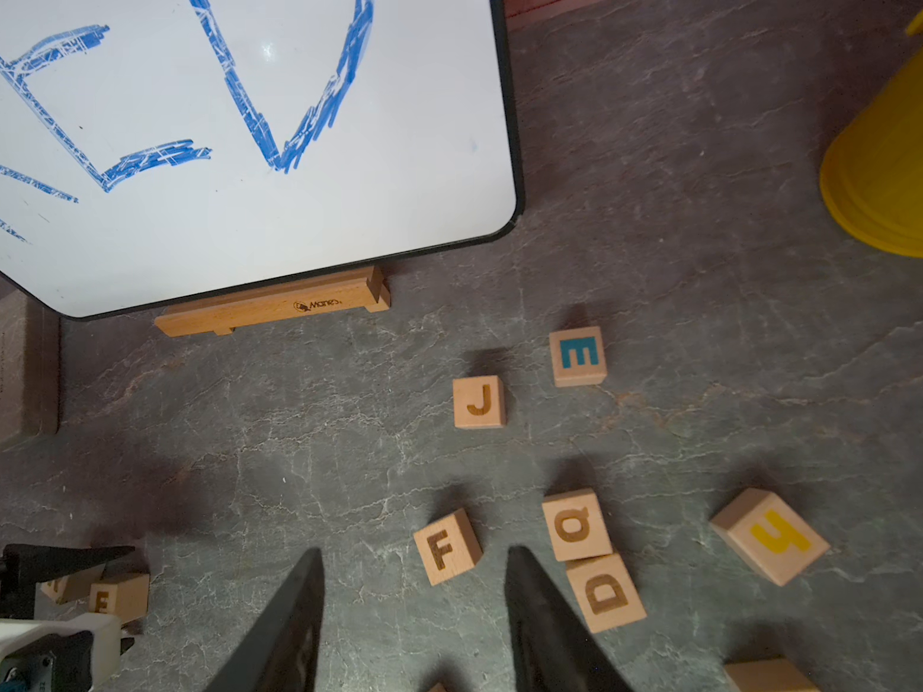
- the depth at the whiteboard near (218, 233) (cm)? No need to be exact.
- Approx. 27 cm
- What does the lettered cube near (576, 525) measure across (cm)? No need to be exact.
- Approx. 3 cm
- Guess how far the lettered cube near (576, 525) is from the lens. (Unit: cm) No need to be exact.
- Approx. 22 cm
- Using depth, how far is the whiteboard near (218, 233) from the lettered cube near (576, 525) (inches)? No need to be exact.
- Approx. 11 in
